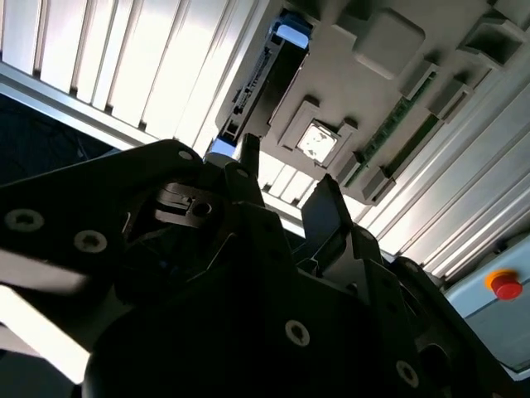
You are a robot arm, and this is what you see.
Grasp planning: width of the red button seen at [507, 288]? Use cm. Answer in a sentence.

From the image, the width of the red button seen at [507, 288] is estimated at 3 cm.

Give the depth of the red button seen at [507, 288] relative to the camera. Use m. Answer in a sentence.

The red button seen at [507, 288] appears at a camera distance of 0.38 m.

